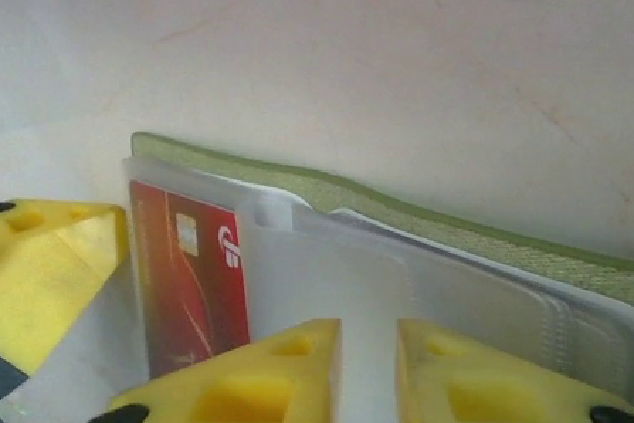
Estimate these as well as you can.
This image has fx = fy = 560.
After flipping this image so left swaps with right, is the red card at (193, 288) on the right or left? Right.
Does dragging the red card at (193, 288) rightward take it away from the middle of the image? No.
